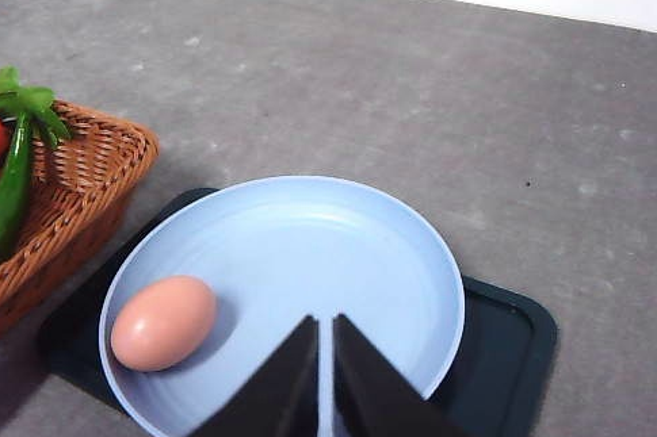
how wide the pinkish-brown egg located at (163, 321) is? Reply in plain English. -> Side to side, the width of the pinkish-brown egg located at (163, 321) is about 2.3 inches.
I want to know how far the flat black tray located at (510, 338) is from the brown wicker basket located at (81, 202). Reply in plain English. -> The real-world distance between the flat black tray located at (510, 338) and the brown wicker basket located at (81, 202) is approximately 10.1 inches.
